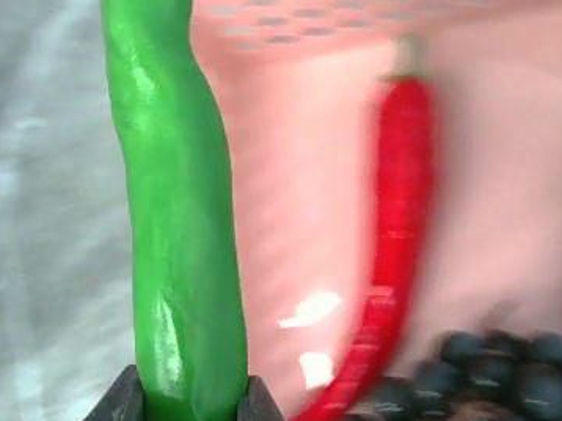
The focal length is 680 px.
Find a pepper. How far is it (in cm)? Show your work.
Location: (190, 344)
Opposite edges: (134, 303), (239, 294)
Apparent span = √((239 − 134)² + (303 − 294)²) = 105 px
Physical span ≈ 1.9 cm
Distance = focal length × physical span / apparent span = 680 × 1.9 / 105 = 12.3 cm
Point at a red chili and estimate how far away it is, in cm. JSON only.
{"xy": [408, 109], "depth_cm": 25.3}
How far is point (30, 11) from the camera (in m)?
0.342
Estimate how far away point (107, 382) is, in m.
0.322
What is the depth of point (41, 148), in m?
0.337
